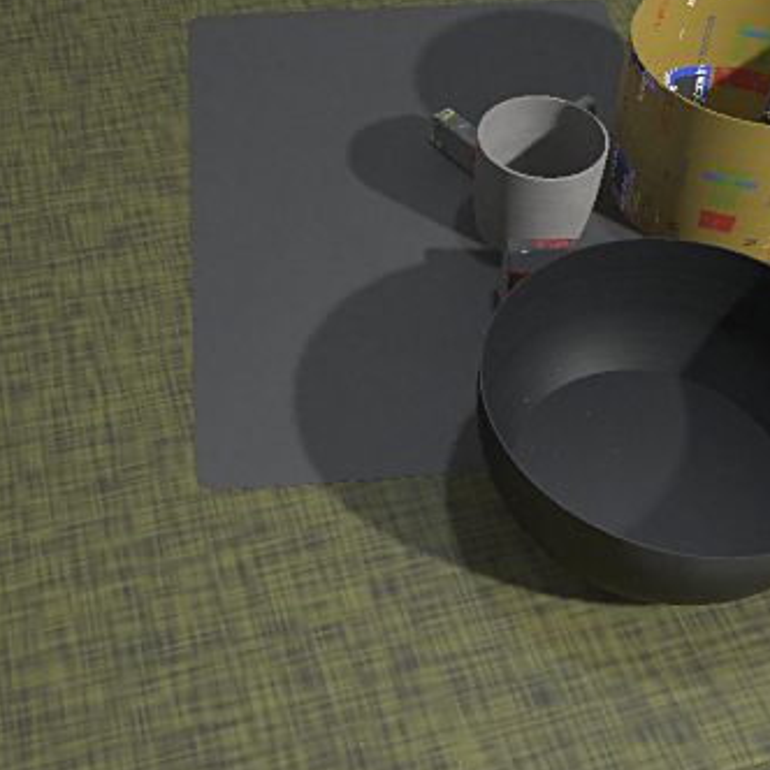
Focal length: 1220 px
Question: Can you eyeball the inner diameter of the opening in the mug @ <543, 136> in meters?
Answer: 0.084

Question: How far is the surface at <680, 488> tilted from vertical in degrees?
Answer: 90

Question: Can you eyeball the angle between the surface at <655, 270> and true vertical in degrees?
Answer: 5

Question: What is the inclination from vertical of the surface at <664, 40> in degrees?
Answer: 2

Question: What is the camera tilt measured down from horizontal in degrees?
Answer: 51

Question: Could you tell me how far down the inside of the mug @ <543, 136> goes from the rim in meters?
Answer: 0.071

